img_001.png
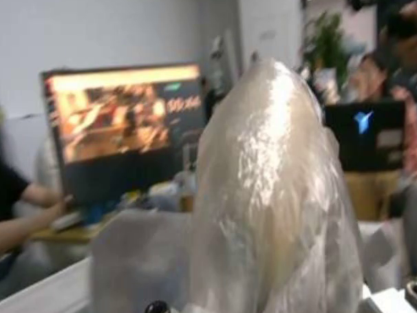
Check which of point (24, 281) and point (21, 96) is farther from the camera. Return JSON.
{"value": "point (21, 96)"}
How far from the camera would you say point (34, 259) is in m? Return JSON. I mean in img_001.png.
{"value_m": 1.67}
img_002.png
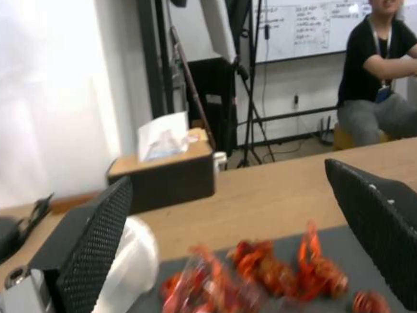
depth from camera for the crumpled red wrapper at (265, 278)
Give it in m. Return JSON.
{"value_m": 0.32}
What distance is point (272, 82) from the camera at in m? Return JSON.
{"value_m": 2.59}
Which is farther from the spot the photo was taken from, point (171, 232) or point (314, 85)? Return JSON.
{"value": "point (314, 85)"}
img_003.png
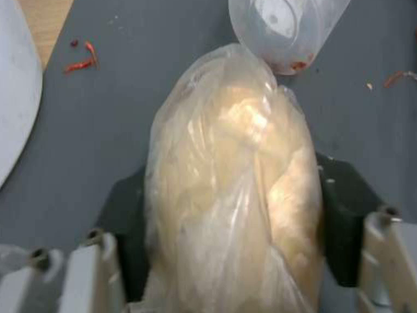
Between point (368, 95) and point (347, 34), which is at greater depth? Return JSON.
{"value": "point (347, 34)"}
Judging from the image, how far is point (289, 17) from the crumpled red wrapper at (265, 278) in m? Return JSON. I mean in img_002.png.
{"value_m": 2.33}
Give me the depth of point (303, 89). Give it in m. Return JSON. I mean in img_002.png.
{"value_m": 2.65}
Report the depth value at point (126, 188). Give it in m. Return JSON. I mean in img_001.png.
{"value_m": 1.30}
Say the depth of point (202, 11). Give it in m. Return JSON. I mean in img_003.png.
{"value_m": 0.21}
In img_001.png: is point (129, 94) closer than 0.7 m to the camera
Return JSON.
{"value": false}
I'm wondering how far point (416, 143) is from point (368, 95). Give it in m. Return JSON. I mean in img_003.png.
{"value_m": 0.03}
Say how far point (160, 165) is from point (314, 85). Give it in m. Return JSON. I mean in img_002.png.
{"value_m": 2.58}
